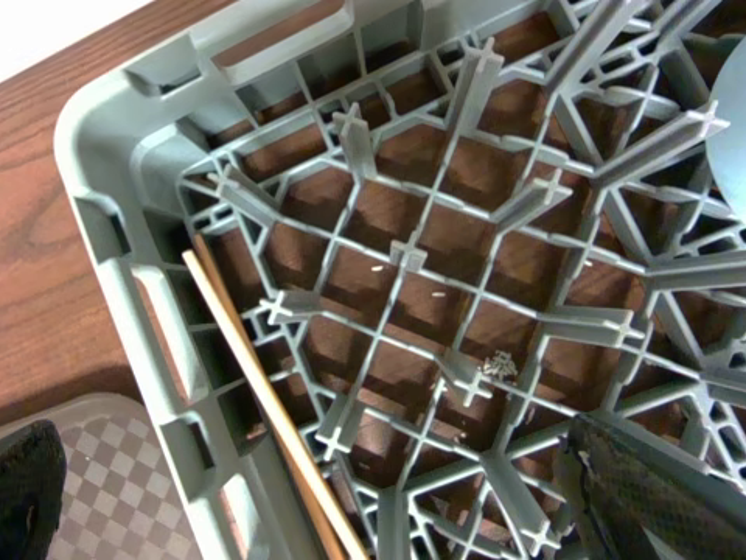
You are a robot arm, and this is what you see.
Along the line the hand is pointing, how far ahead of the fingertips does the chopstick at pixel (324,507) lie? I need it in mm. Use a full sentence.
The gripper's remaining advance to be level with the chopstick at pixel (324,507) is 93 millimeters.

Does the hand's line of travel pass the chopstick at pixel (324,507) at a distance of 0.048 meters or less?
no

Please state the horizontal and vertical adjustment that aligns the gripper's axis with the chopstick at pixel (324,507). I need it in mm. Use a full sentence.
To line the gripper up with the chopstick at pixel (324,507) in its own frame, it should move 9 millimeters to the right and 119 millimeters down.

